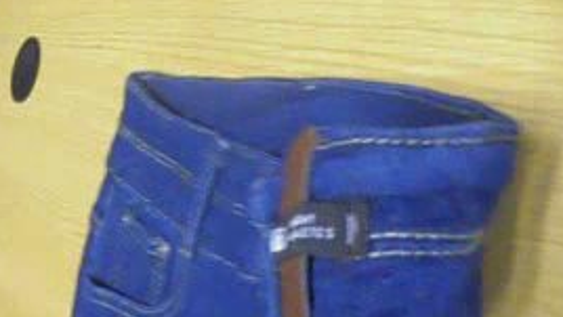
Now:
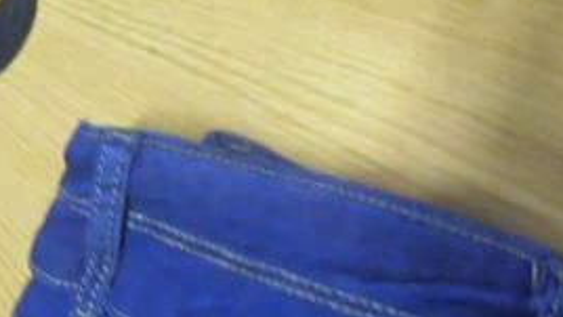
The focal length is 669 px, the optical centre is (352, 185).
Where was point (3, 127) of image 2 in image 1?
[46, 127]
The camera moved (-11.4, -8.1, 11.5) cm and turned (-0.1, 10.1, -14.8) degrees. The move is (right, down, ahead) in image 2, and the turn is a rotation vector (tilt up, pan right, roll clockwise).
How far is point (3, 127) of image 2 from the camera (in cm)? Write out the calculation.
Same point in image 1: (46, 127)
Lens distortion: too large to triangulate
Depth by eye ~ 27.8 cm
